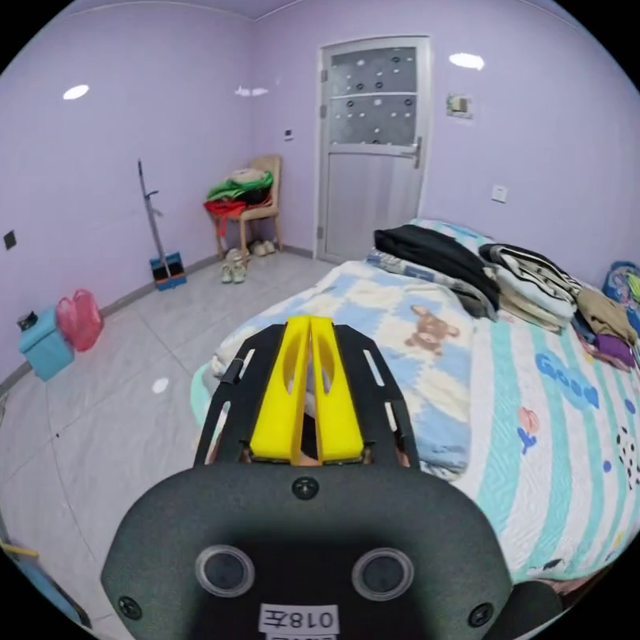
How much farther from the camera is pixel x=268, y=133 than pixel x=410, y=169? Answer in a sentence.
The camera's distance to pixel x=268, y=133 is greater than its distance to pixel x=410, y=169 by 0.50 meters.
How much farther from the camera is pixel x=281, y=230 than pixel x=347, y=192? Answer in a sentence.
The camera's distance to pixel x=281, y=230 is greater than its distance to pixel x=347, y=192 by 0.69 meters.
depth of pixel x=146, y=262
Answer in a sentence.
Seen from the camera, pixel x=146, y=262 lies at a depth of 1.79 meters.
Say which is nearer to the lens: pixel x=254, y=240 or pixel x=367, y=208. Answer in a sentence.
Of pixel x=254, y=240 and pixel x=367, y=208, the one in front from the camera's view is pixel x=367, y=208.
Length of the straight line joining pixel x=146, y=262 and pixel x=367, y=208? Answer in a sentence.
The 3D distance between pixel x=146, y=262 and pixel x=367, y=208 comes to 2.25 meters.
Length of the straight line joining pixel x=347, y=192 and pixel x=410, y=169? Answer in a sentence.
The straight-line distance between pixel x=347, y=192 and pixel x=410, y=169 is 0.65 meters.
